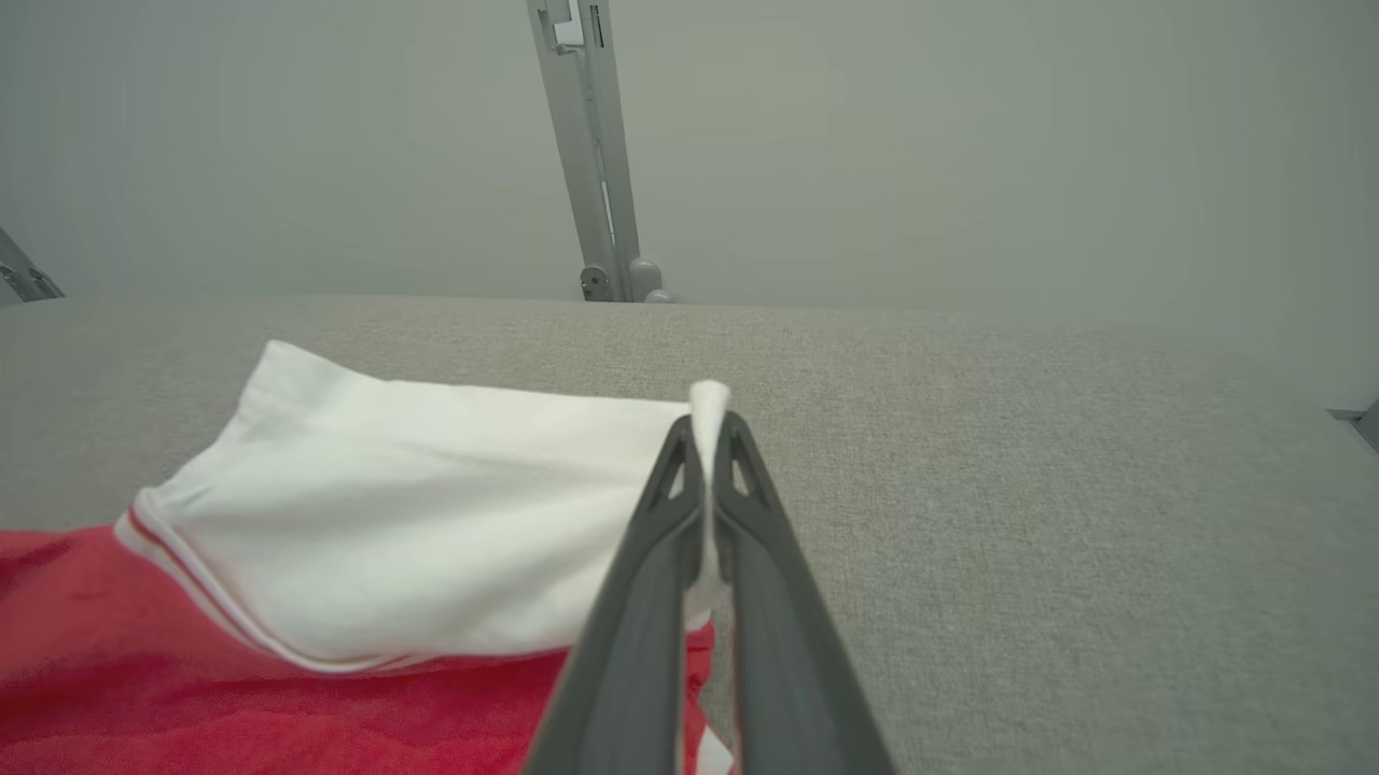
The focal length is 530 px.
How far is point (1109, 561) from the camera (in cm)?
19.3
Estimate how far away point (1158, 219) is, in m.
0.47
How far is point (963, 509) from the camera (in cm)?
21.1
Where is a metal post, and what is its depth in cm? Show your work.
Pixel: (587, 151)
Edges: (559, 157), (625, 144)
Span in pixels = √((625 − 559)² + (157 − 144)²) = 67 px
Physical span ≈ 7.2 cm
Depth = focal length × physical span ÷ span in pixels = 530 × 7.2 ÷ 67 = 57.0 cm
